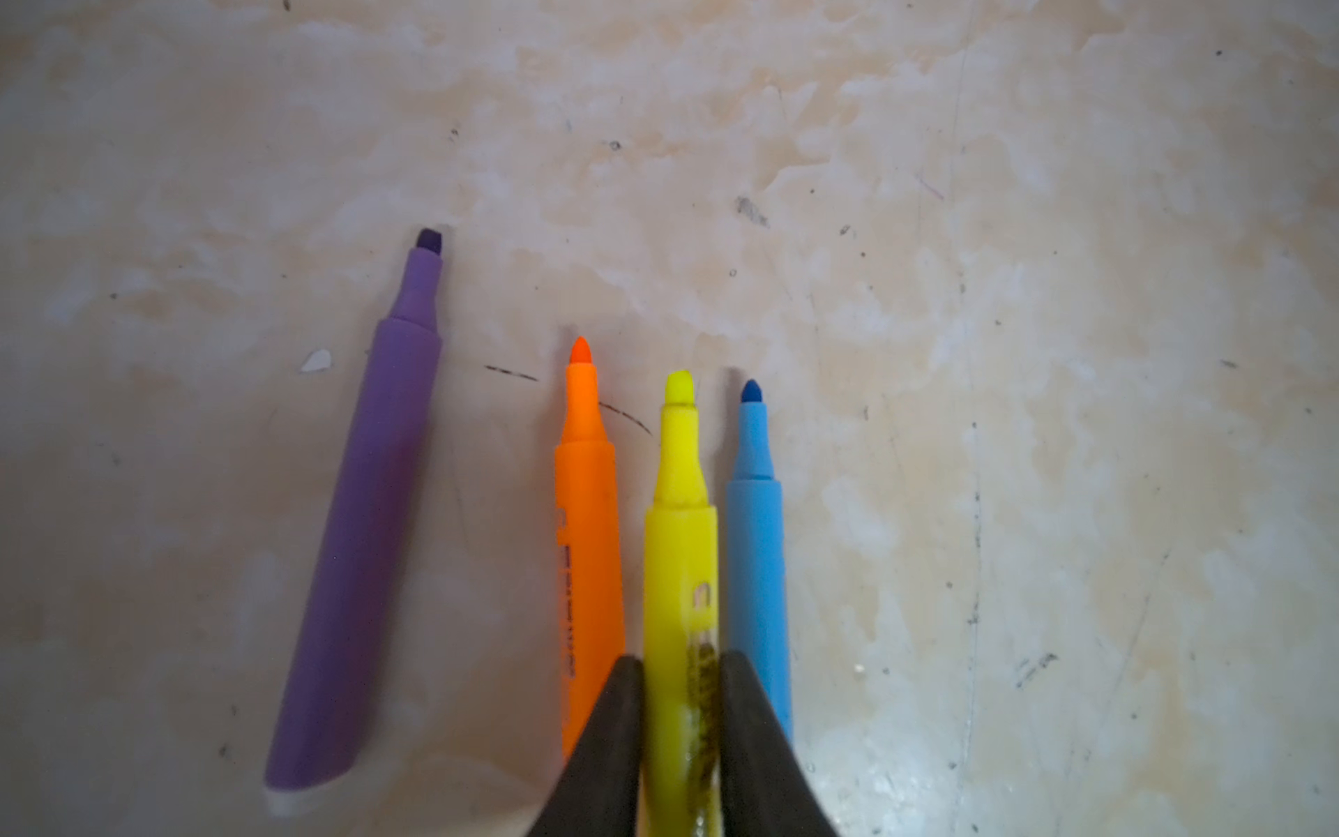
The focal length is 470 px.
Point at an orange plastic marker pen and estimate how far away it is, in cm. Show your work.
Position in the image: (588, 522)
Edge pixels: (560, 549), (619, 547)
Span in the image = √((619 − 560)² + (549 − 547)²) = 59 px
Physical span ≈ 1.4 cm
Distance = focal length × physical span ÷ span in the image = 470 × 1.4 ÷ 59 = 11.2 cm
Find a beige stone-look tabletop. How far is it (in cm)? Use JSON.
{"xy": [1015, 363], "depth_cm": 15.3}
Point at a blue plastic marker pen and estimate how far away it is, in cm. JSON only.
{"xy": [755, 552], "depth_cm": 11.7}
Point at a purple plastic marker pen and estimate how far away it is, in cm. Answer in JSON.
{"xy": [363, 522], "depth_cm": 10.3}
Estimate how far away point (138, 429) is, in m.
0.11
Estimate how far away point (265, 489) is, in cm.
11.1
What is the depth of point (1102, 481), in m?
0.15
